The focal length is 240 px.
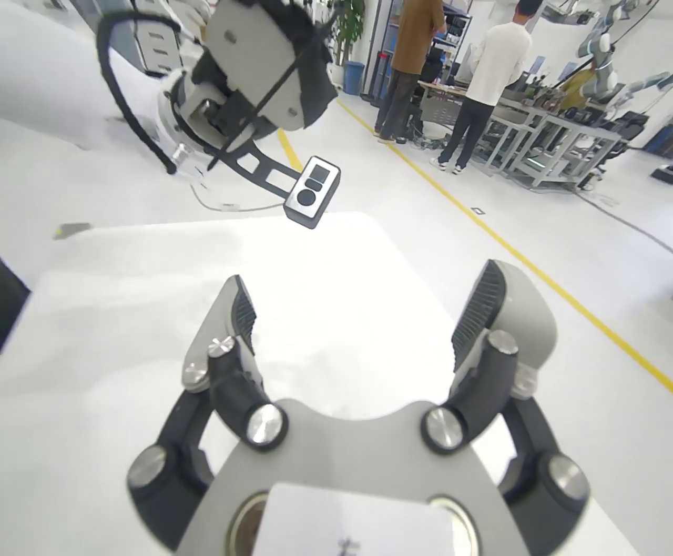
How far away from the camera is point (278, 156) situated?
7.388 feet

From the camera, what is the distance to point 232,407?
64 millimetres

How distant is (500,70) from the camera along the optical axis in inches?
88.90

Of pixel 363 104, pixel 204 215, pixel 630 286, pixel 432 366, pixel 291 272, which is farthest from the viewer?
pixel 363 104

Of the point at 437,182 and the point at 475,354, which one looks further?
the point at 437,182

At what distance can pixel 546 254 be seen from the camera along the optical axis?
6.804 feet

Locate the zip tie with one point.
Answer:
(262, 101)

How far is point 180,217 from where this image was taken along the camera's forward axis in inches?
55.84

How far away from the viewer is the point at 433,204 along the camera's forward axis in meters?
2.290

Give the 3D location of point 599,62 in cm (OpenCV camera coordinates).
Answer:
(249.8, -203.5, 240.1)

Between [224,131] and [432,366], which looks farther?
[432,366]

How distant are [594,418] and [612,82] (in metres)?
3.438

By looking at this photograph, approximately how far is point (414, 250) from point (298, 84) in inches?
64.71

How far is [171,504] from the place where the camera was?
0.182 ft

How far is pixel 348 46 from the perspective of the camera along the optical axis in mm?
4344

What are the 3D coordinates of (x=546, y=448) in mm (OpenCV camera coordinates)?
(49, 49, 61)

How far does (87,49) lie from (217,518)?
366 mm

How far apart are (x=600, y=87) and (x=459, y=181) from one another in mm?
1709
